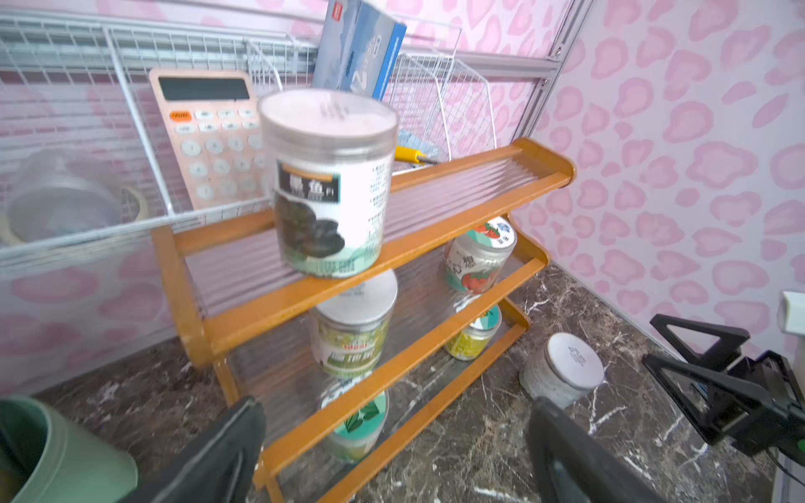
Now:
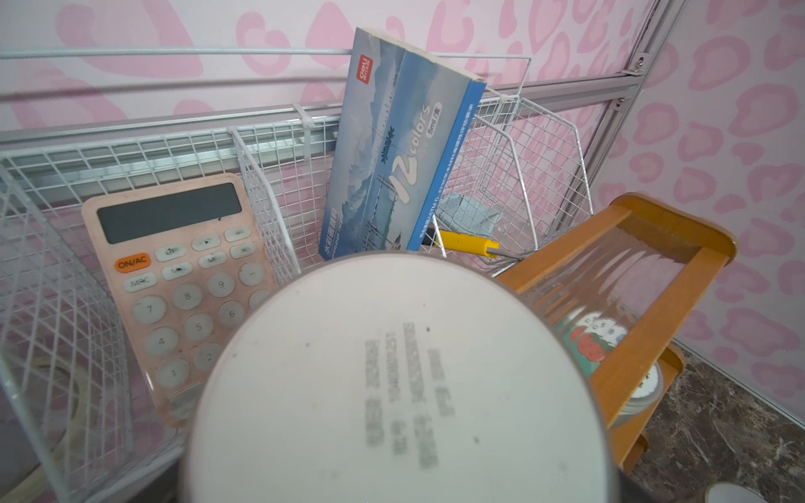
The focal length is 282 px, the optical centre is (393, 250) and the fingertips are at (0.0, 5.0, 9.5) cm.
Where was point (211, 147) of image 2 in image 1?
[231, 51]
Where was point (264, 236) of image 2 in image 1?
[264, 118]
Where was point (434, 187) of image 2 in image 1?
[376, 90]
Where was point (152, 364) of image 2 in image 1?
[193, 182]
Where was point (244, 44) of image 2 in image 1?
out of view
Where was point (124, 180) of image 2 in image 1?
[174, 62]
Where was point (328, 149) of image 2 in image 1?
[309, 69]
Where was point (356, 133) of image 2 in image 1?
[330, 56]
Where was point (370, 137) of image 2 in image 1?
[338, 59]
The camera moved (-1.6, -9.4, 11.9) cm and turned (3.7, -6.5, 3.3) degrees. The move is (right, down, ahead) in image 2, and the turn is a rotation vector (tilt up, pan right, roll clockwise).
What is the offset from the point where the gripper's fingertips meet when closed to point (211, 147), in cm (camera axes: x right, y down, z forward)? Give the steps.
Match in image 1: (231, 51)
Lens distortion: small
Without the rotation = (231, 51) rotated by (-3.7, 6.5, -3.3) degrees = (267, 95)
Disparity in x = 267 - 211 = 56 px
Pixels from centre = 267 - 393 = -126 px
Depth = (focal length * move right - pixels from centre * move ahead) / disparity = (282 * (-1.6) - (-126) * 11.9) / 56 = (-451.2 - (-1499.4)) / 56 = 1048.2 / 56 = 18.7 cm
Right of the camera ~ -12.0 cm
Down from the camera ~ -6.4 cm
Offset = (right, down, depth) - fingertips = (-12.0, -6.4, 18.7) - (0.0, 5.0, 9.5) = (-12.0, -11.4, 9.2) cm
Between the fingers? no
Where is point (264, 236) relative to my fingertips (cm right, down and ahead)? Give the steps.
Match in image 1: (264, 118)
Lens distortion: small, but non-square pixels can throw off triangulation
Estimated depth ~ 19.3 cm
Right of the camera = (x - centre x) * depth / focal length = (264 - 393) * 19.3 / 282 = -8.8 cm
Down from the camera = (y - centre y) * depth / focal length = (236 - 250) * 19.3 / 282 = -1.0 cm
Offset = (right, down, depth) - fingertips = (-8.8, -1.0, 19.3) - (0.0, 5.0, 9.5) = (-8.8, -6.0, 9.8) cm
Between the fingers? no
